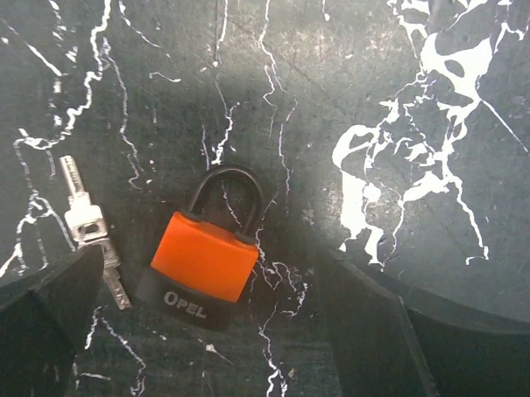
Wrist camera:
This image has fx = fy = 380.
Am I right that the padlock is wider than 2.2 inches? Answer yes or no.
no
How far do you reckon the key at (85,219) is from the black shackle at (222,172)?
Around 2.7 inches.
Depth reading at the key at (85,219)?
I'd estimate 7.0 inches.
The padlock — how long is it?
2.8 inches or so.
